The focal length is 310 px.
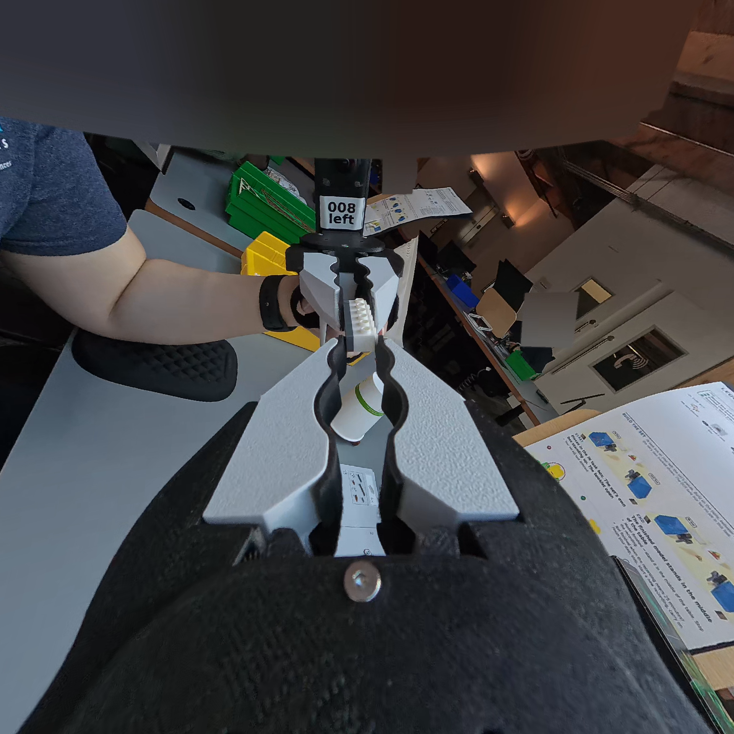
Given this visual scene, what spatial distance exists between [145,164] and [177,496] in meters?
1.199

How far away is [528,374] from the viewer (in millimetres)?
2093

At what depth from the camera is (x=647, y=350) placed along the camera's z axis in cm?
381.4

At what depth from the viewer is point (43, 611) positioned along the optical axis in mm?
225

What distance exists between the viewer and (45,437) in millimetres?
286

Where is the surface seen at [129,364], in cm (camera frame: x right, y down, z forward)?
(-28.0, -0.3, 36.4)

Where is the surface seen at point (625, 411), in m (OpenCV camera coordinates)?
(0.424, 0.072, 0.505)

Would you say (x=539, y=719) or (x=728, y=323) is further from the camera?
(x=728, y=323)

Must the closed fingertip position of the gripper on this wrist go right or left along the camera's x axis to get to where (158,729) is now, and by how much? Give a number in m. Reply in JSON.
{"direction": "left", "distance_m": 0.023}

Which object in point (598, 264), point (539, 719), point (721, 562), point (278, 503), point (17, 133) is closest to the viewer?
point (539, 719)

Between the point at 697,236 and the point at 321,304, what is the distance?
5626mm

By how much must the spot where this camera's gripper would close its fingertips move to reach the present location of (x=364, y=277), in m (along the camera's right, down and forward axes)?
(0.000, -0.051, 0.070)

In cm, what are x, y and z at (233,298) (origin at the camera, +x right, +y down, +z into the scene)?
(-14.8, -7.6, 34.2)

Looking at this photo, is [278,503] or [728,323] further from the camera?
[728,323]

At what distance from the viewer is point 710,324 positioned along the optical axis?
348.1cm

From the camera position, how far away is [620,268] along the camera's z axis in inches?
168.17

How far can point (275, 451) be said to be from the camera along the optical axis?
0.257 feet

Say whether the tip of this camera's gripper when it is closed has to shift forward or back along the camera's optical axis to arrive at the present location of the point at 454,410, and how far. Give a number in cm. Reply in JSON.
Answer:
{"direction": "back", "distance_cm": 6.2}

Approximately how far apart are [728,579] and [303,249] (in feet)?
2.015

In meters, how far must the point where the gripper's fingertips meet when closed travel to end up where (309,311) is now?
0.134

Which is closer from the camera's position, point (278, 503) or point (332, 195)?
point (278, 503)

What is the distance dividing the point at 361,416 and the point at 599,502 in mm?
383

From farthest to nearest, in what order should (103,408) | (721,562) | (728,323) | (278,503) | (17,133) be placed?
1. (728,323)
2. (721,562)
3. (103,408)
4. (17,133)
5. (278,503)

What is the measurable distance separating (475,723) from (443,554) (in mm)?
21

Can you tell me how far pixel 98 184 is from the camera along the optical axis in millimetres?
285

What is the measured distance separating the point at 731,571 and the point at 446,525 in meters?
0.572

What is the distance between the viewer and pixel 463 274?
3011 millimetres
